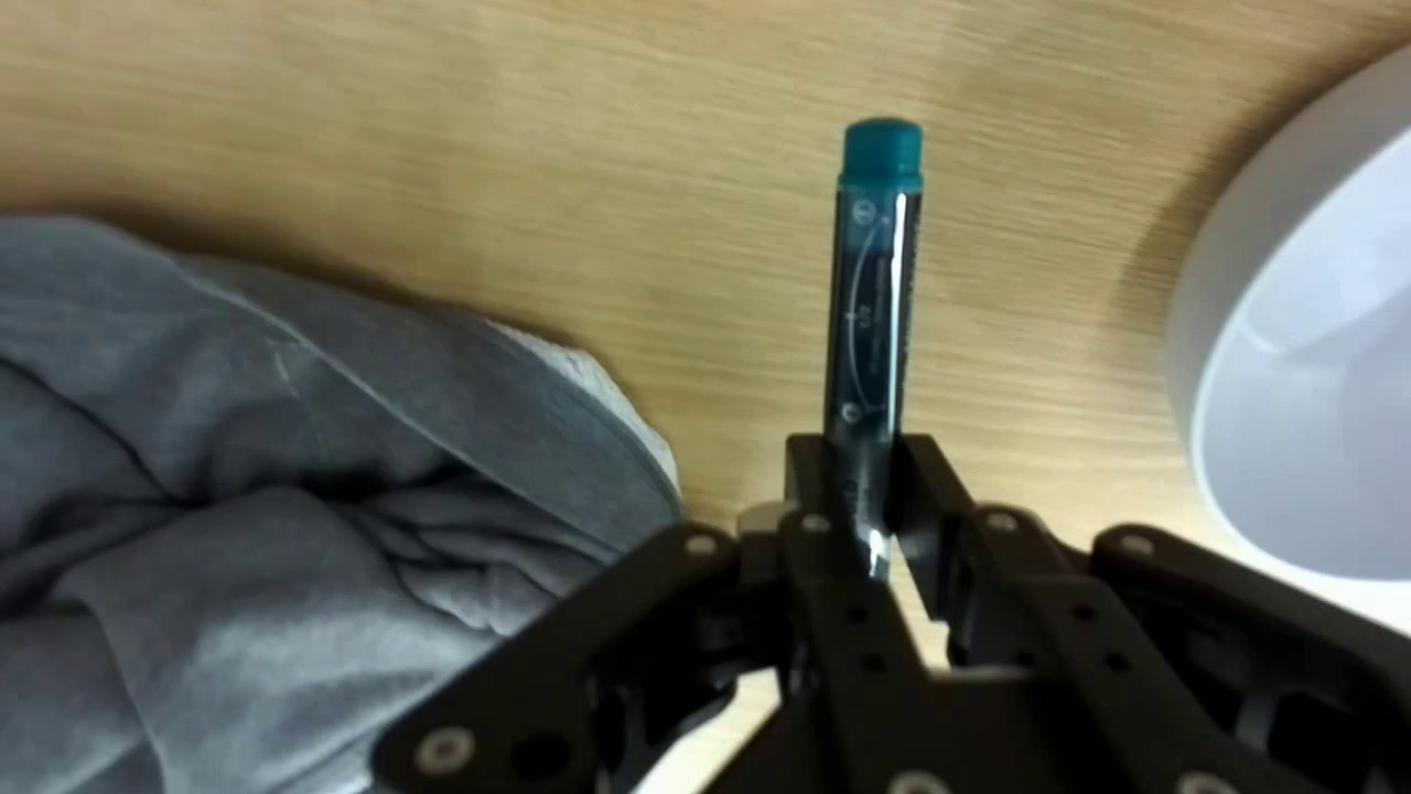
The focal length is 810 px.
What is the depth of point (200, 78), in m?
0.220
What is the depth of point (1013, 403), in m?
0.290
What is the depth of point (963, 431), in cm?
29.7
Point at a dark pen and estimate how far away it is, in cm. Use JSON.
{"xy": [873, 298], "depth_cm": 14.9}
